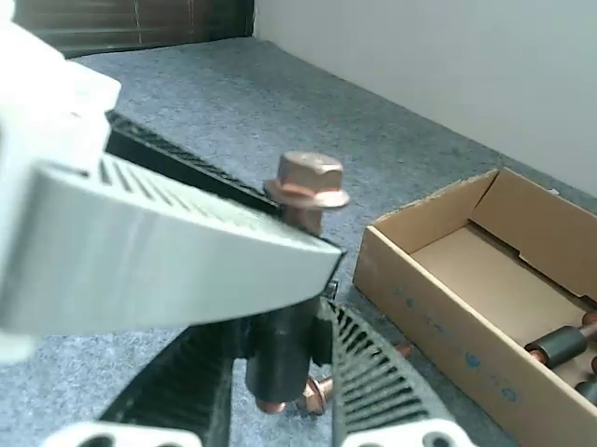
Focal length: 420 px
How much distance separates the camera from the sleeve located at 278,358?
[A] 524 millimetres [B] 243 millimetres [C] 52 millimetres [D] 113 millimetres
[D] 113 millimetres
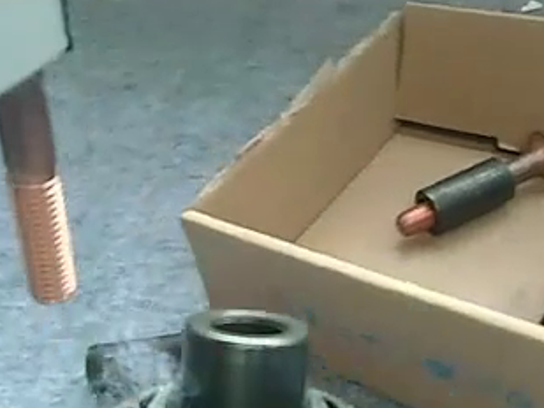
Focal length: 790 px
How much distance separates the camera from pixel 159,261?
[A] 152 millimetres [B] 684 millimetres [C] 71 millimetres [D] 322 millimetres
[D] 322 millimetres
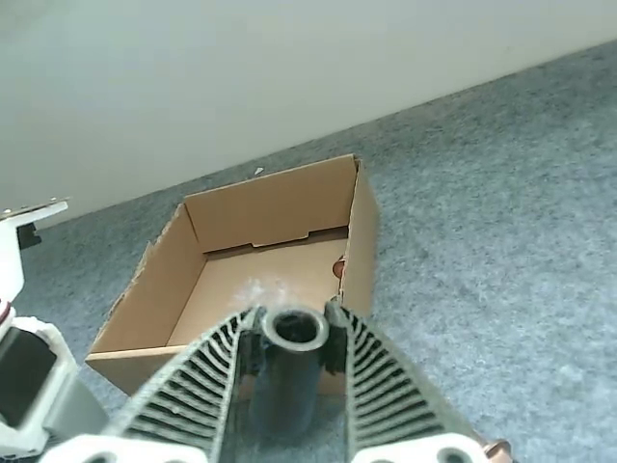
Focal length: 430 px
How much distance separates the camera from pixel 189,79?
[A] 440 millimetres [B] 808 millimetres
[A] 440 millimetres
